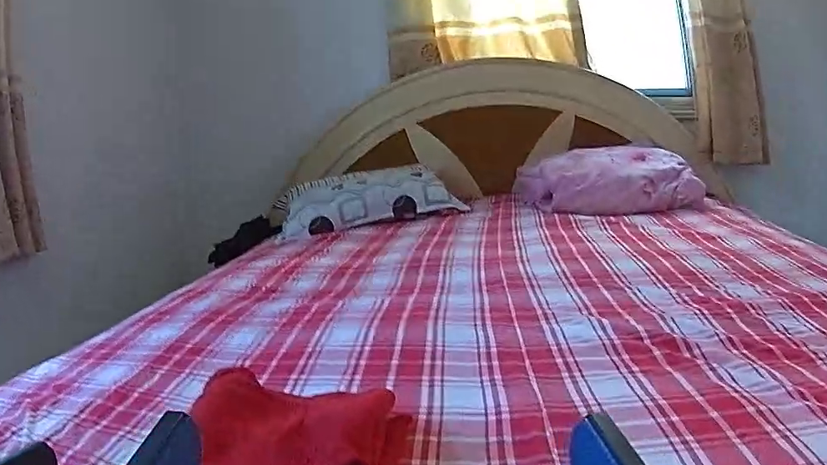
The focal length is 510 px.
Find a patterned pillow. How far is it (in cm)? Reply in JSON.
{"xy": [338, 203], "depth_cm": 163.9}
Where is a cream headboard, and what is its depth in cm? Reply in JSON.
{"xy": [472, 120], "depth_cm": 193.2}
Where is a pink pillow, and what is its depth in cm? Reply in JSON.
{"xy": [612, 180], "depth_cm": 144.7}
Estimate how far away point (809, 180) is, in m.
1.607
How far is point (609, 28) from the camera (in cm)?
180.0
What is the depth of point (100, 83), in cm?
173.0
